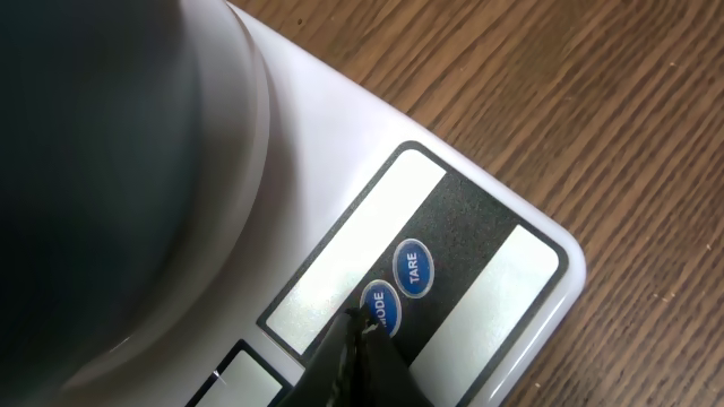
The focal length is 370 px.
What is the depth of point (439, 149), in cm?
10.6
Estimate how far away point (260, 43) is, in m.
0.122
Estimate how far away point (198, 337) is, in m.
0.100
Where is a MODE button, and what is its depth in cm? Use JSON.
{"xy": [384, 303], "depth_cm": 9.9}
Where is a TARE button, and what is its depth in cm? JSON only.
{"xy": [413, 268], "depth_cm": 10.0}
